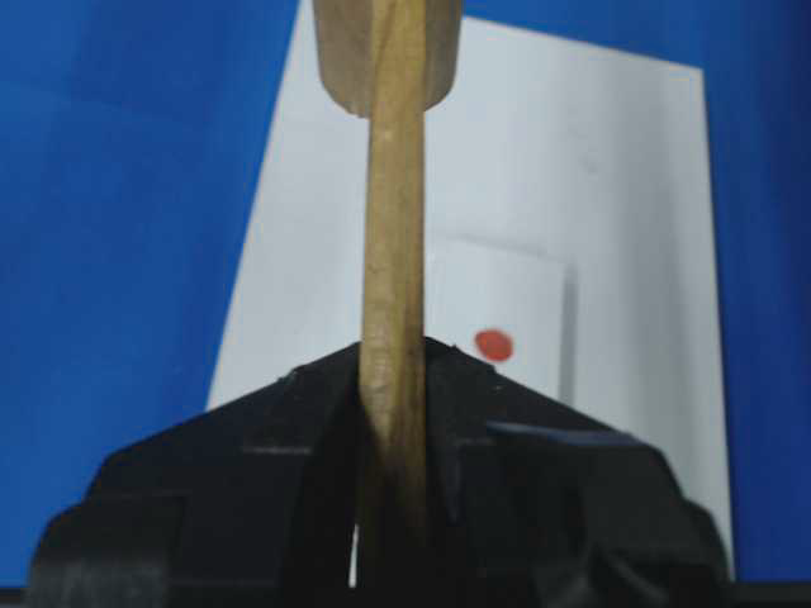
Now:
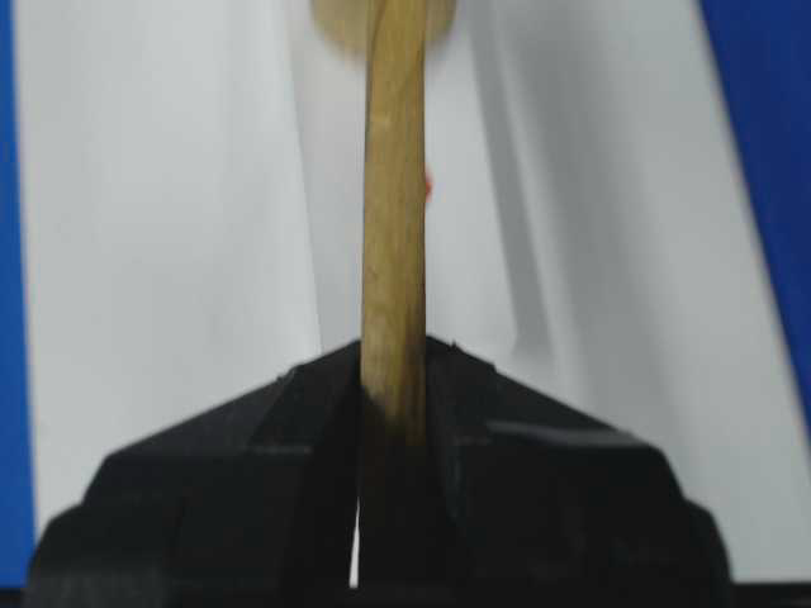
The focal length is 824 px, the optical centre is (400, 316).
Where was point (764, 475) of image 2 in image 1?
out of view
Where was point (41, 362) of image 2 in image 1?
out of view
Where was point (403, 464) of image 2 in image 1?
moved
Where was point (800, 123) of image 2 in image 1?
out of view
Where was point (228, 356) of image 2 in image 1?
out of view
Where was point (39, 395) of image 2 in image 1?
out of view
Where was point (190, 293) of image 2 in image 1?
out of view
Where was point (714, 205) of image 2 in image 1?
out of view
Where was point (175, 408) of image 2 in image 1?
out of view
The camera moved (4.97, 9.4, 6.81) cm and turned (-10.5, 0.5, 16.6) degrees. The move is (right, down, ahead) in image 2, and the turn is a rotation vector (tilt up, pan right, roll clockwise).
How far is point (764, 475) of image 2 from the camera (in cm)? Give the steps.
Same point in image 1: out of view, so can't triangulate
Depth ≈ 25.9 cm
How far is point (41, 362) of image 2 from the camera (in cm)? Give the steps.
Same point in image 1: out of view, so can't triangulate
Depth ≈ 25.2 cm
